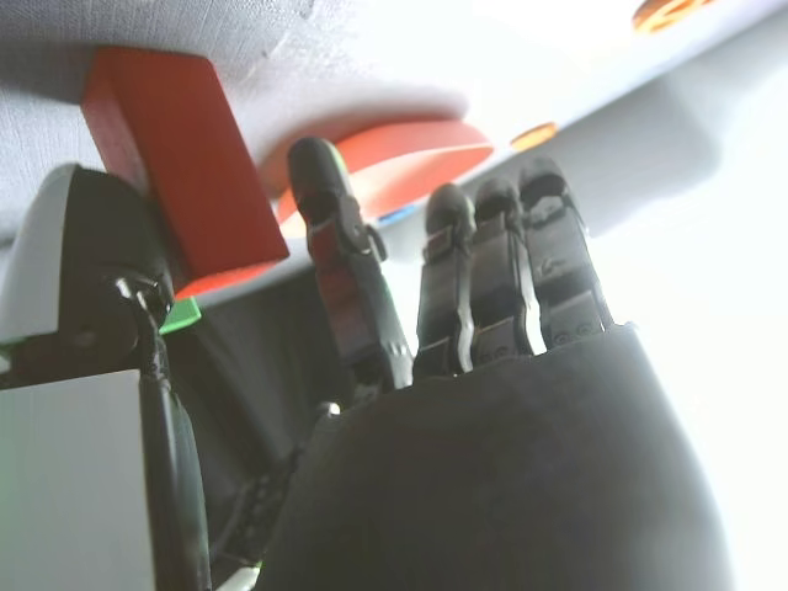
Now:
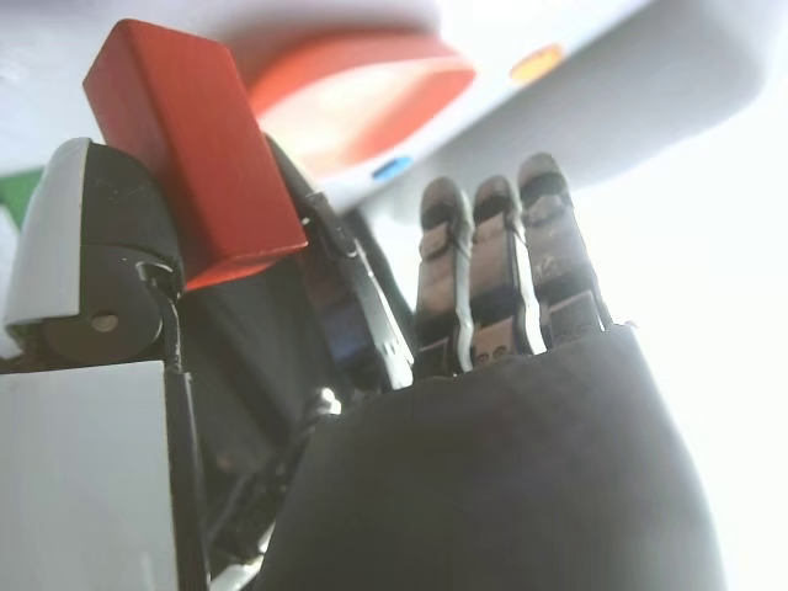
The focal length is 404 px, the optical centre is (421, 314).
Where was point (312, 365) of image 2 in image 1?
[301, 395]
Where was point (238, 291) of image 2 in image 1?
[233, 320]
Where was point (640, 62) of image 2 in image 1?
[619, 138]
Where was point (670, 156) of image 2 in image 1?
[643, 216]
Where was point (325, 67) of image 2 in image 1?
[386, 150]
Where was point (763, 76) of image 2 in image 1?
[721, 155]
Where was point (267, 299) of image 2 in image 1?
[261, 329]
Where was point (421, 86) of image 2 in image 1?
[443, 156]
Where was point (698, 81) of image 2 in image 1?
[667, 156]
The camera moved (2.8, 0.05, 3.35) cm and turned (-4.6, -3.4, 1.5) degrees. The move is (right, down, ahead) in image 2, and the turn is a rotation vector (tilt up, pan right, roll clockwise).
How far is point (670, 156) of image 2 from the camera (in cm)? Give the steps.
Same point in image 1: (643, 216)
Lens distortion: small
Corrected for the turn = (643, 216) rotated by (4.6, 3.4, -1.5) degrees = (678, 170)
Disparity in y = 170 − 156 = 14 px
Pixels from centre = 170 − 314 = -144 px
Depth = (focal length × move down − pixels from centre × move ahead) ÷ disparity = (404 × 0.05 − (-144) × 3.35) ÷ 14 = (20.2 − (-482.4)) ÷ 14 = 502.6 ÷ 14 = 35.9 cm
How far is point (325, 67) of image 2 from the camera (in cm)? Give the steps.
Same point in image 1: (386, 150)
Lens distortion: small
Corrected for the turn = (386, 150) rotated by (4.6, 3.4, -1.5) degrees = (404, 112)
Disparity in x = 404 − 325 = 79 px
Pixels from centre = 404 − 421 = -17 px
Depth = (focal length × move right − pixels from centre × move ahead) ÷ disparity = (404 × 2.8 − (-17) × 3.35) ÷ 79 = (1131.2 − (-56.95)) ÷ 79 = 1188.15 ÷ 79 = 15.0 cm
